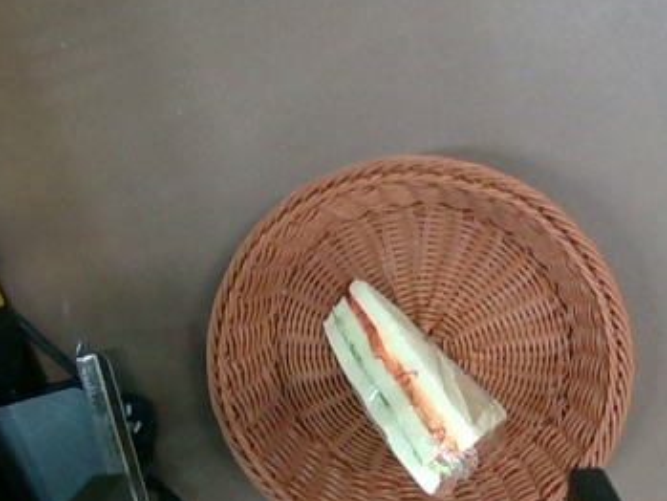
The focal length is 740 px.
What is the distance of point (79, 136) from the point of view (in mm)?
578

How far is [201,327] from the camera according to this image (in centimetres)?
59.3

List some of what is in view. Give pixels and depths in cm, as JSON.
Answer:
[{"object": "sandwich", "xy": [411, 385], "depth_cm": 47.1}]

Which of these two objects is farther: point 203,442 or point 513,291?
point 203,442

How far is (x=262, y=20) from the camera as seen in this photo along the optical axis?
535mm

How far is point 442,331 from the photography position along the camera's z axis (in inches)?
21.33

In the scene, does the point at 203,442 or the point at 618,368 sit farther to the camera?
the point at 203,442

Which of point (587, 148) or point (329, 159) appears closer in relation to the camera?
point (587, 148)

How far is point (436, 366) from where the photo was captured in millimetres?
483

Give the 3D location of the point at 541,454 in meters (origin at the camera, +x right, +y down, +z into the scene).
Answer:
(0.155, 0.151, 0.536)

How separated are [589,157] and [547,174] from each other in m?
0.03

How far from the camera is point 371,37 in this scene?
20.59 inches

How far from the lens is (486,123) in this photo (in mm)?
520

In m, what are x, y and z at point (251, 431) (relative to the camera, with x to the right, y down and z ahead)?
(-0.057, 0.130, 0.552)

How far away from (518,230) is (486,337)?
8.5 centimetres

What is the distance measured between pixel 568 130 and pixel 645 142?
0.182ft

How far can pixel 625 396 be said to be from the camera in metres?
0.48

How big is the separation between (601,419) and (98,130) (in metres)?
0.42
